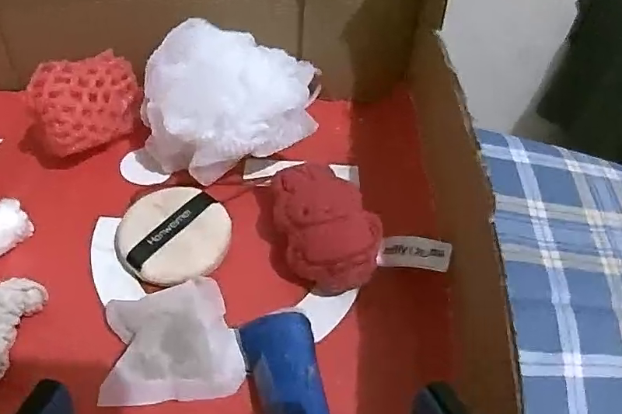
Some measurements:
Check whether the width of the red plush at (332, 237) is under 75 mm. Answer yes or no.
Yes.

Tell me the distance between the camera and the blue roll at (281, 353). No need to be exact. Answer in a sentence.
It's about 186 mm away.

